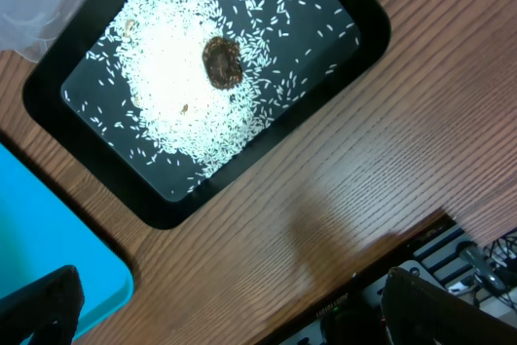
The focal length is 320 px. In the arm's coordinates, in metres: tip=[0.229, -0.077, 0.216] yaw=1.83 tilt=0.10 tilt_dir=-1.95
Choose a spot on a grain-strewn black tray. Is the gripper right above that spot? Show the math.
Grain-strewn black tray: at (148, 182)
Spot straight below the gripper: (251, 120)
Error right in the picture ≈ -0.109 m
Error up in the picture ≈ -0.070 m
Picture right, in the arm's axes = (cos(yaw), sin(yaw)) = (cos(1.83), sin(1.83)) = (-0.256, 0.967)
Picture up, in the arm's axes = (-sin(yaw), cos(yaw)) = (-0.967, -0.256)
Move = error right × picture right + error up × picture up = -0.109 × (-0.256, 0.967) + (-0.070) × (-0.967, -0.256) = (0.096, -0.087) m
New position = tip + move = (0.229, -0.077) + (0.096, -0.087) = (0.325, -0.164) m
Length of the move = √(0.096² + (-0.087)²) = 0.130 m
Lined up (within 0.02 m)? 0.130 ≥ 0.02, so no
